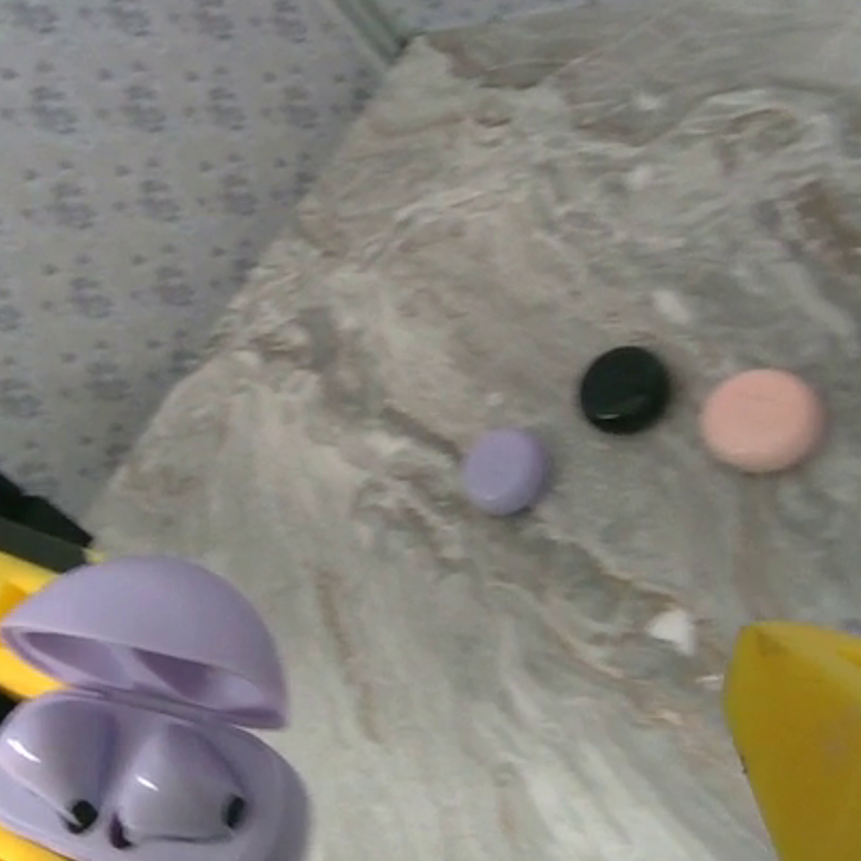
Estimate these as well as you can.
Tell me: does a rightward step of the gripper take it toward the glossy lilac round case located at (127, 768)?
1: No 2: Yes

1: No

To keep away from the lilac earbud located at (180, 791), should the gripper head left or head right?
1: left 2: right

2: right

